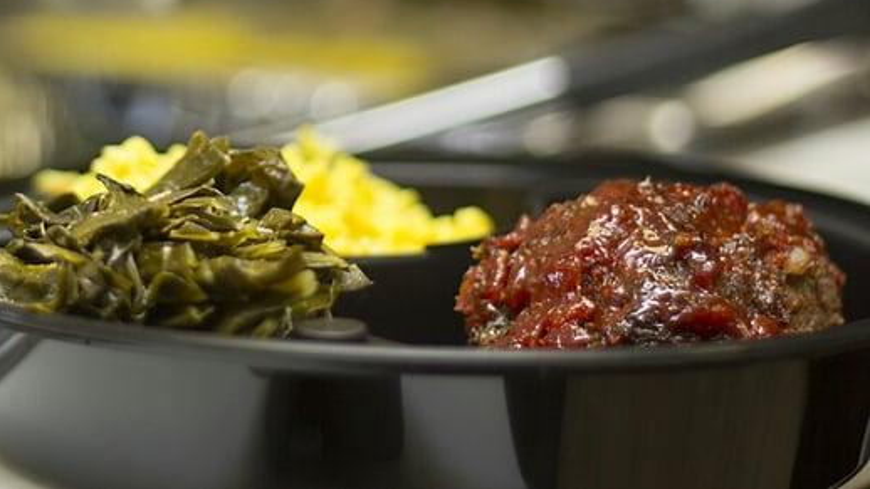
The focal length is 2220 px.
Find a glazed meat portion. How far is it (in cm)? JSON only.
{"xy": [650, 271], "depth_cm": 49.0}
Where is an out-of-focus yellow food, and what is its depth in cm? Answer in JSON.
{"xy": [323, 197], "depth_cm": 62.2}
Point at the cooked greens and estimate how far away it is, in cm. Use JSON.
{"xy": [168, 251], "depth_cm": 47.8}
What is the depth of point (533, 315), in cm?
49.9
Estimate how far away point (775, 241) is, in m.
0.510
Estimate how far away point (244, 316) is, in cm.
47.4
